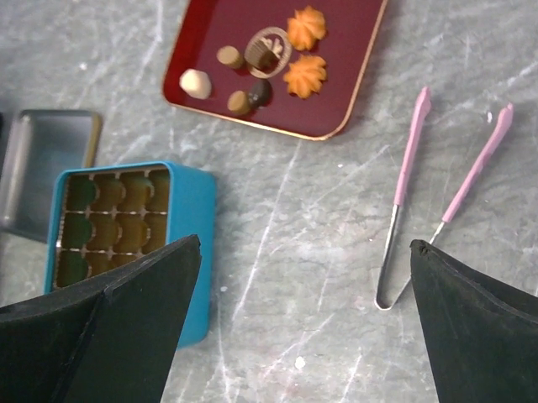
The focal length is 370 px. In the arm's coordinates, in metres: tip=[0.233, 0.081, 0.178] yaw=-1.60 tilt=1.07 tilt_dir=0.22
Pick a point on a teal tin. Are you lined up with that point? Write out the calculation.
Teal tin: pixel (127, 207)
Spot straight below the gripper: (398, 249)
Offset right in the picture ≈ -0.275 m
Offset up in the picture ≈ 0.046 m
Picture right, in the arm's axes = (cos(yaw), sin(yaw)) = (cos(-1.60), sin(-1.60)) = (-0.029, -1.000)
Picture up, in the arm's axes = (-sin(yaw), cos(yaw)) = (1.000, -0.029)
Move = offset right × picture right + offset up × picture up = -0.275 × (-0.029, -1.000) + 0.046 × (1.000, -0.029) = (0.054, 0.274) m
Goal = tip + move = (0.233, 0.081) + (0.054, 0.274) = (0.287, 0.355) m
Distance to move = √(0.054² + 0.274²) = 0.279 m
Lined up (within 0.02 m)? 0.279 ≥ 0.02, so no
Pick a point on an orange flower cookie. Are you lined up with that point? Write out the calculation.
Orange flower cookie: pixel (305, 75)
Spot straight below the gripper: (398, 249)
Offset right in the picture ≈ -0.079 m
Offset up in the picture ≈ 0.164 m
Picture right, in the arm's axes = (cos(yaw), sin(yaw)) = (cos(-1.60), sin(-1.60)) = (-0.029, -1.000)
Picture up, in the arm's axes = (-sin(yaw), cos(yaw)) = (1.000, -0.029)
Move = offset right × picture right + offset up × picture up = -0.079 × (-0.029, -1.000) + 0.164 × (1.000, -0.029) = (0.166, 0.074) m
Goal = tip + move = (0.233, 0.081) + (0.166, 0.074) = (0.399, 0.155) m
Distance to move = √(0.166² + 0.074²) = 0.182 m
Lined up (within 0.02 m)? 0.182 ≥ 0.02, so no
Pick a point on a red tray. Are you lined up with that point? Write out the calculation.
Red tray: pixel (224, 23)
Spot straight below the gripper: (398, 249)
Offset right in the picture ≈ -0.191 m
Offset up in the picture ≈ 0.261 m
Picture right, in the arm's axes = (cos(yaw), sin(yaw)) = (cos(-1.60), sin(-1.60)) = (-0.029, -1.000)
Picture up, in the arm's axes = (-sin(yaw), cos(yaw)) = (1.000, -0.029)
Move = offset right × picture right + offset up × picture up = -0.191 × (-0.029, -1.000) + 0.261 × (1.000, -0.029) = (0.267, 0.183) m
Goal = tip + move = (0.233, 0.081) + (0.267, 0.183) = (0.500, 0.264) m
Distance to move = √(0.267² + 0.183²) = 0.324 m
Lined up (within 0.02 m)? 0.324 ≥ 0.02, so no
